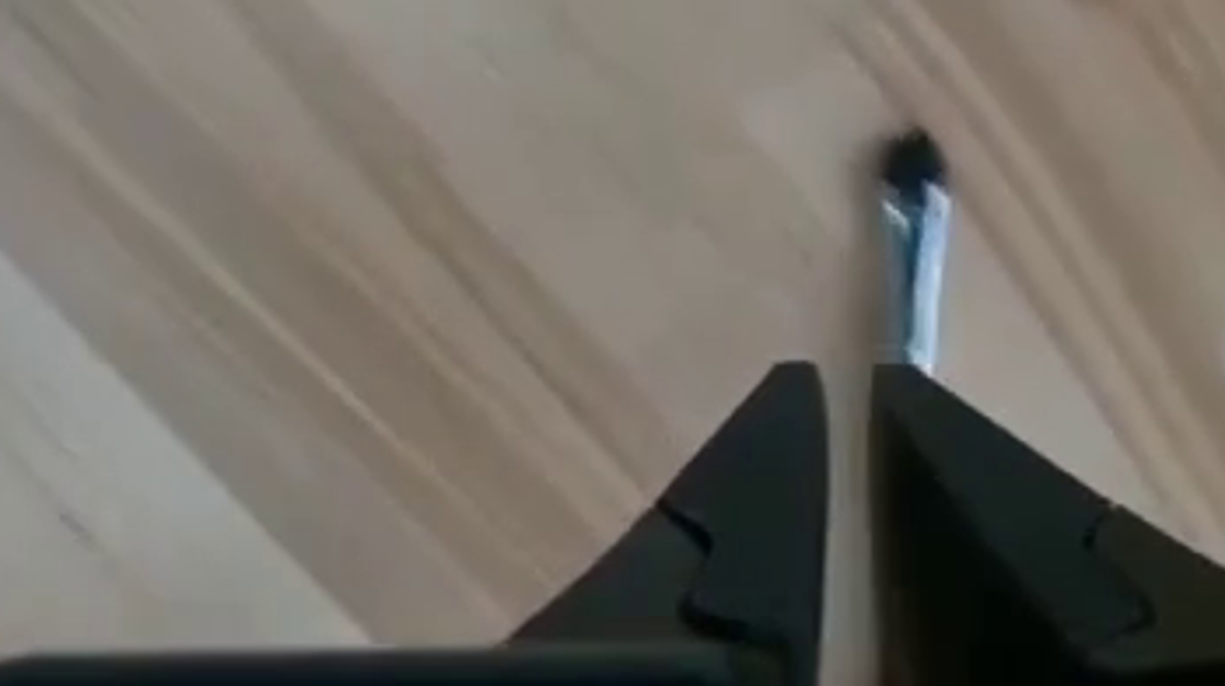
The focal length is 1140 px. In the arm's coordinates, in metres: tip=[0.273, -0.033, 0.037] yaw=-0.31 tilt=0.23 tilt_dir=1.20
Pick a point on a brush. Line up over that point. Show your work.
Brush: at (915, 246)
Spot straight below the gripper: (820, 300)
Gap right in the picture ≈ 0.013 m
Gap up in the picture ≈ 0.007 m
Picture right, in the arm's axes = (cos(yaw), sin(yaw)) = (cos(-0.31), sin(-0.31)) = (0.952, -0.305)
Picture up, in the arm's axes = (-sin(yaw), cos(yaw)) = (0.305, 0.952)
Move = gap right × picture right + gap up × picture up = 0.013 × (0.952, -0.305) + 0.007 × (0.305, 0.952) = (0.015, 0.003) m
Target = tip + move = (0.273, -0.033) + (0.015, 0.003) = (0.288, -0.030) m
Length of the move = √(0.015² + 0.003²) = 0.015 m
Lined up before the move (within 0.02 m)? 0.015 < 0.02, so yes
